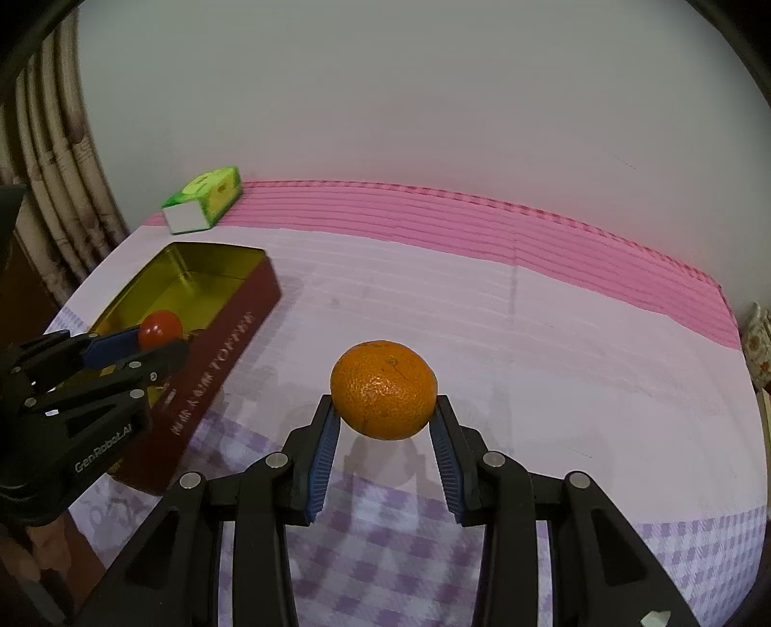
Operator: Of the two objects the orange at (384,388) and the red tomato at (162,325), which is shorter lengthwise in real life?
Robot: the red tomato
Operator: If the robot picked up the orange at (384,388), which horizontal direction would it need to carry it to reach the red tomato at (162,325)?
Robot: left
